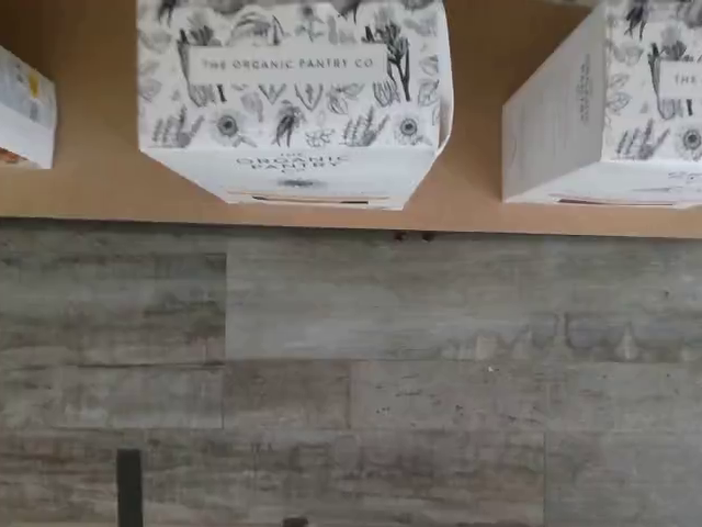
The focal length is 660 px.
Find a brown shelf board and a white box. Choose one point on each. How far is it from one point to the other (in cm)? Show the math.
Brown shelf board: at (81, 41), depth: about 44.4 cm
White box: at (308, 103), depth: about 25.8 cm
Difference across the image: about 18.8 cm
Depth difference = 44.4 - 25.8 = 18.6 cm
Distance = sqrt(difference across the image^2 + depth difference^2) = sqrt(18.8^2 + 18.6^2) = 26.4 cm
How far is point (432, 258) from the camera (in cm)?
51.9
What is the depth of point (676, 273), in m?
0.519
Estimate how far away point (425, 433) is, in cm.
51.5
